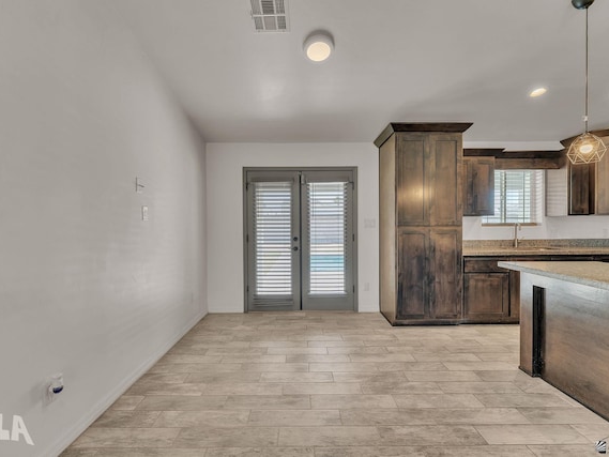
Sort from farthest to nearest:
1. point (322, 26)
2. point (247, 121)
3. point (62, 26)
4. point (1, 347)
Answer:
point (247, 121) > point (322, 26) > point (62, 26) > point (1, 347)

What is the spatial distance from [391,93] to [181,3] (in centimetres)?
221

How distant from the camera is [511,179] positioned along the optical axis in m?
5.03

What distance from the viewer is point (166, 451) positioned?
1.85 meters

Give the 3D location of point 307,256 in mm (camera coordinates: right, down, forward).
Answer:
(48, 414, 4930)

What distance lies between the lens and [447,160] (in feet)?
13.7

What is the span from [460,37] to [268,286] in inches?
149

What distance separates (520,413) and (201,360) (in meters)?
2.59

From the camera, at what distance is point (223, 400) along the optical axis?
7.85ft

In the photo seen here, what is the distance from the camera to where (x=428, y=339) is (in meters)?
3.71

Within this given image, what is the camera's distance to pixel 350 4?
2.59m

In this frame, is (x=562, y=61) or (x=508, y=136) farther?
(x=508, y=136)

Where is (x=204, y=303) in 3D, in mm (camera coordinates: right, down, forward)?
(-1440, 1085, 4794)

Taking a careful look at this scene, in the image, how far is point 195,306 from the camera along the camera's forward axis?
435 cm

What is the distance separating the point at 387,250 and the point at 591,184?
295cm

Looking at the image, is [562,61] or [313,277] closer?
[562,61]

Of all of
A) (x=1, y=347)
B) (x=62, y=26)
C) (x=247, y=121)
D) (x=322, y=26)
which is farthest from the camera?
(x=247, y=121)

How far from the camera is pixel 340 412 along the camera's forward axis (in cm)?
223

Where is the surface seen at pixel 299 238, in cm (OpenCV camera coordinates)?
(-8, 14, 491)

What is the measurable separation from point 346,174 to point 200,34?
272 centimetres

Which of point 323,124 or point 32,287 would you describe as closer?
point 32,287

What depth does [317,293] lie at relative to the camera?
4.97 meters

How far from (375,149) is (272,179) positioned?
1.60 m
